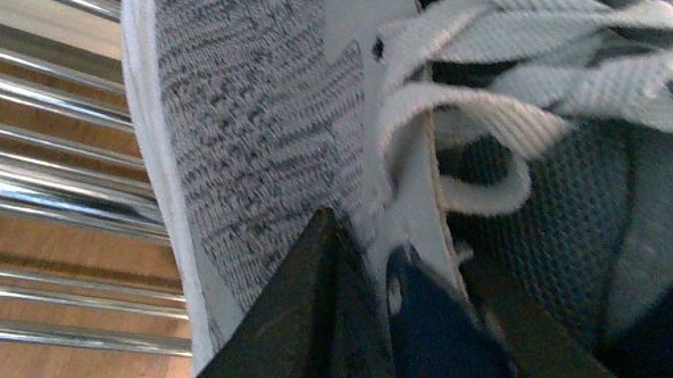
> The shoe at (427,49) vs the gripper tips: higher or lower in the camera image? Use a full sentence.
In the camera image, the shoe at (427,49) appears higher than the gripper tips.
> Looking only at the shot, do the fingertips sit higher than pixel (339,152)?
No.
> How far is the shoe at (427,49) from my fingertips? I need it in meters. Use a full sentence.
The Euclidean distance from the gripper fingertips to the shoe at (427,49) is 0.042 m.
